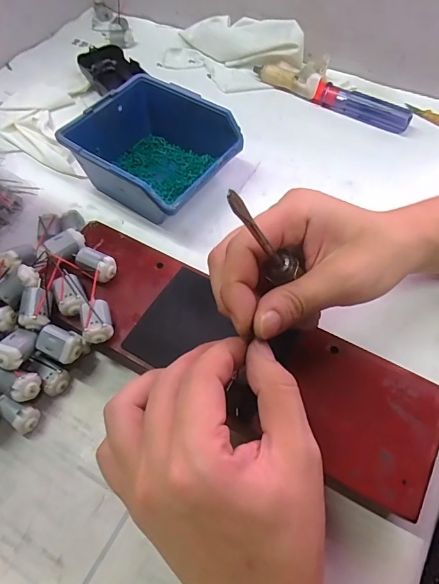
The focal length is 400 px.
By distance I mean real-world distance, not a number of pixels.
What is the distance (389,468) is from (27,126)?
44.6 cm

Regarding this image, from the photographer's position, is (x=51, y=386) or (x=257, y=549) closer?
(x=257, y=549)

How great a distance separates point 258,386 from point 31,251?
21.7 centimetres

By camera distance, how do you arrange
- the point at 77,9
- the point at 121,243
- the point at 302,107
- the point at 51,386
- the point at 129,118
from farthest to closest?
the point at 77,9
the point at 302,107
the point at 129,118
the point at 121,243
the point at 51,386

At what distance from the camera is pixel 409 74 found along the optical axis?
0.44 m

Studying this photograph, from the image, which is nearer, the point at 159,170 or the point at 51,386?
the point at 51,386

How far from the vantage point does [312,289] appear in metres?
0.21

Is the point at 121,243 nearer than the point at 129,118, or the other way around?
the point at 121,243

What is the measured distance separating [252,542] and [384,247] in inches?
6.25

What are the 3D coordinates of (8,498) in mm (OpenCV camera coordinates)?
(-130, 127, 247)

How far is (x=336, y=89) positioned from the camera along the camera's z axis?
426mm

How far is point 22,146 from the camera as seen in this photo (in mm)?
411

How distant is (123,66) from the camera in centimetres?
46.5

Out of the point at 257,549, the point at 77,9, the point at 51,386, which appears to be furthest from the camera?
the point at 77,9

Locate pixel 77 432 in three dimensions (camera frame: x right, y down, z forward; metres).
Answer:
(-0.095, 0.093, 0.267)

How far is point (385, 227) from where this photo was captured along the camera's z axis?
0.23 metres

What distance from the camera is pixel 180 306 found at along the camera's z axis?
0.28 metres

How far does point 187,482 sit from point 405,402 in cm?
15.9

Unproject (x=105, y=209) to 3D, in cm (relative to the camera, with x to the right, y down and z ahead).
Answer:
(-10.5, -7.7, 37.2)

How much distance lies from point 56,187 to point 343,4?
34.5 centimetres

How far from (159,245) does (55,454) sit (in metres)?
0.18

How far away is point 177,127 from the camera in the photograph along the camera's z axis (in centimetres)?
38.7

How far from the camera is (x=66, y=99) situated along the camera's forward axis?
0.45 m
